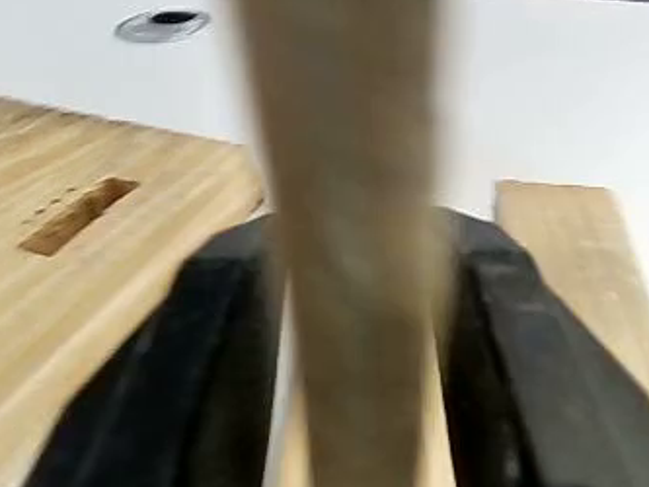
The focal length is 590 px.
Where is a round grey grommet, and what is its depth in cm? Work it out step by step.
Location: (158, 26)
Opposite edges: (117, 26), (203, 26)
Size in pixels = 203 - 117 = 86 px
Real size ≈ 5.6 cm
Distance from the camera = focal length * real size / size in pixels = 590 * 5.6 / 86 = 38.4 cm
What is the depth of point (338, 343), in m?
0.075
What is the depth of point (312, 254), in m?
0.069
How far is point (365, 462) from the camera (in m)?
0.085
